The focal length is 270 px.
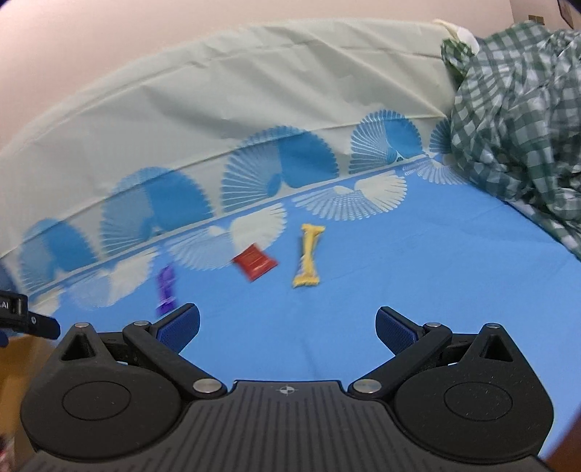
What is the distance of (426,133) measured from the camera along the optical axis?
2.068 feet

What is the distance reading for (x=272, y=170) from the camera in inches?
22.18

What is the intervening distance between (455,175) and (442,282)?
0.38 m

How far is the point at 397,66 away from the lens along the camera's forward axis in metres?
0.55

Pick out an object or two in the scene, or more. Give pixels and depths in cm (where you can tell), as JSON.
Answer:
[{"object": "green checked cloth", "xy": [519, 109]}, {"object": "purple bar", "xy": [166, 287], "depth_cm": 44.5}]

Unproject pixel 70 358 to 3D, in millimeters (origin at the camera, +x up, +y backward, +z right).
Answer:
(-38, -61, -71)

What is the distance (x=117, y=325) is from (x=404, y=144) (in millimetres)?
755

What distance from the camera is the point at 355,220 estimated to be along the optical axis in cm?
51.1

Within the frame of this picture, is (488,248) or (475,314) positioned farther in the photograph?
(488,248)

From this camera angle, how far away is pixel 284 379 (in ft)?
0.95

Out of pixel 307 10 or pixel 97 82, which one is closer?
pixel 97 82

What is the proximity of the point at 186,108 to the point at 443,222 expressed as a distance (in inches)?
21.48

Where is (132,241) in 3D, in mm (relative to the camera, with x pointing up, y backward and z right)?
(4, -526, -341)

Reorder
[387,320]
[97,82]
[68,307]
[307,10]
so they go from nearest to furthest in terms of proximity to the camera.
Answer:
1. [387,320]
2. [97,82]
3. [68,307]
4. [307,10]

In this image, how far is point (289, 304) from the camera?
1.252 feet

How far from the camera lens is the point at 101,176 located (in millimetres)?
458

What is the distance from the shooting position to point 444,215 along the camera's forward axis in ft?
1.53

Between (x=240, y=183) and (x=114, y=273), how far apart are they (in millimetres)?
347
